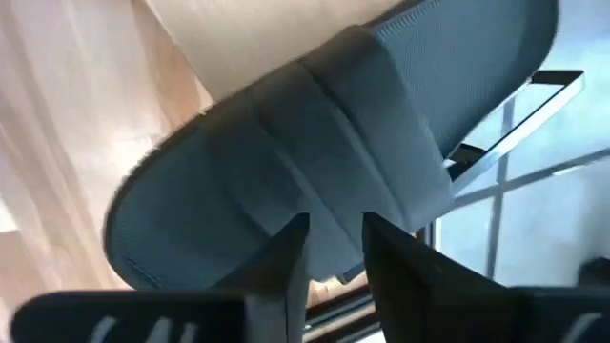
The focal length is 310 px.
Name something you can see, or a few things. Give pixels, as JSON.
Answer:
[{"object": "broad strap", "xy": [315, 162]}]

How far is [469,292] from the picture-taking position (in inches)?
2.19

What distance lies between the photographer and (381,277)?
3.32 inches

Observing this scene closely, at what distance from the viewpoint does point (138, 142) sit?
27.0cm

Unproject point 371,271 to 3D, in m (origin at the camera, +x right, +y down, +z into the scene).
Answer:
(0.018, 0.029, 0.093)

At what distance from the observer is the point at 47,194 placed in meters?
0.254

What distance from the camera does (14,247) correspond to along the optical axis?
0.841 feet

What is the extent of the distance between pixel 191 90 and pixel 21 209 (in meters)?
0.168

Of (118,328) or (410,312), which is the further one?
(410,312)

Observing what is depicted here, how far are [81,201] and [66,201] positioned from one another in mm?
11

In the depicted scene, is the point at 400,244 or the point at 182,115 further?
the point at 182,115

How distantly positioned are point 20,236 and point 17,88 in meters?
0.122

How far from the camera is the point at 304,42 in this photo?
0.530 ft

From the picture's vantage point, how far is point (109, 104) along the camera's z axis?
25.3 centimetres

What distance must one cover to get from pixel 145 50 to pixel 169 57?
18 mm

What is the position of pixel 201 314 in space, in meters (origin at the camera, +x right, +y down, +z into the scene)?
(-0.012, 0.016, 0.035)

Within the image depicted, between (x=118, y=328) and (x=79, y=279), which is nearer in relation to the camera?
(x=118, y=328)

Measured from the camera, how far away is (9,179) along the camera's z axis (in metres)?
0.242
